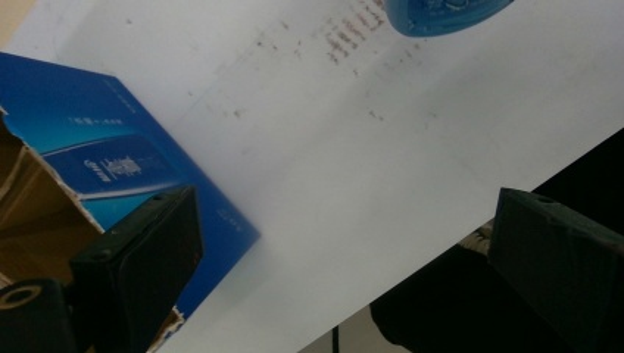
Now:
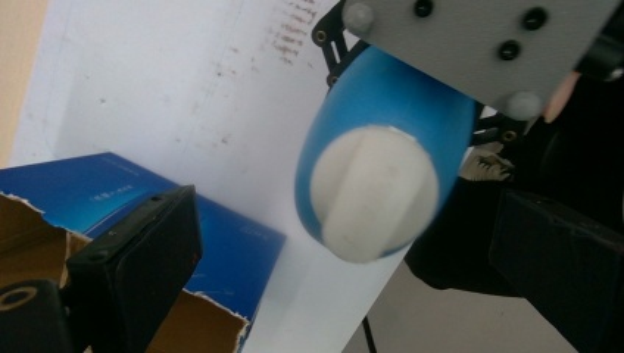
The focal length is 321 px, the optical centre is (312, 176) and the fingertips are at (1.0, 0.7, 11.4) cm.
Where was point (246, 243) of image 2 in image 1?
[218, 226]
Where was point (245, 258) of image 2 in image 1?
[209, 244]
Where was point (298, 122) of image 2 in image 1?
[319, 125]
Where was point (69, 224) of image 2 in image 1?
[31, 138]
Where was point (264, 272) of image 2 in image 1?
[224, 265]
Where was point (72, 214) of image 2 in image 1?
[40, 127]
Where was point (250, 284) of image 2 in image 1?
[207, 274]
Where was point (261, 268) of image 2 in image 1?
[223, 259]
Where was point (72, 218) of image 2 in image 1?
[38, 132]
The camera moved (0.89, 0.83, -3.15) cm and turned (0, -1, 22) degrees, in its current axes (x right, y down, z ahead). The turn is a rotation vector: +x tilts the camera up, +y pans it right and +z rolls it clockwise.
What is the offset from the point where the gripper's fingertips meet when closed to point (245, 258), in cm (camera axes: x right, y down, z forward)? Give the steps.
In image 1: (209, 244)
Lens distortion: small
Corrected for the turn = (209, 244) rotated by (0, 1, -22) degrees = (248, 276)
Shift in y = 276 - 258 = 18 px
Pixels from centre = 276 - 176 = 100 px
Depth = (focal length * move down - pixels from centre * move ahead) / shift = (321 * 0.83 - 100 * (-3.15)) / 18 = (266.43 - (-315)) / 18 = 581.43 / 18 = 32.3 cm
Right of the camera = (x - centre x) * depth / focal length = (245 - 312) * 32.3 / 321 = -6.7 cm
Down from the camera = (y - centre y) * depth / focal length = (258 - 176) * 32.3 / 321 = 8.3 cm
From the fingertips = (right, down, depth) - fingertips = (-6.7, 8.3, 32.3) - (1.0, 0.7, 11.4) = (-7.7, 7.6, 20.9) cm
Would the fingertips close on that exact spot? no
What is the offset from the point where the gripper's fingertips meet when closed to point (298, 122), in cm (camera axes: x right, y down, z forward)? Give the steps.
In image 1: (319, 125)
Lens distortion: small
Corrected for the turn = (319, 125) rotated by (0, 1, -22) degrees = (305, 125)
Shift in x = 305 - 298 = 7 px, too small to triangulate
Depth by eye ≈ 36.9 cm
Right of the camera = (x - centre x) * depth / focal length = (298 - 312) * 36.9 / 321 = -1.6 cm
Down from the camera = (y - centre y) * depth / focal length = (122 - 176) * 36.9 / 321 = -6.2 cm
From the fingertips = (right, down, depth) - fingertips = (-1.6, -6.2, 36.9) - (1.0, 0.7, 11.4) = (-2.6, -6.9, 25.5) cm
Would the fingertips close on that exact spot? no
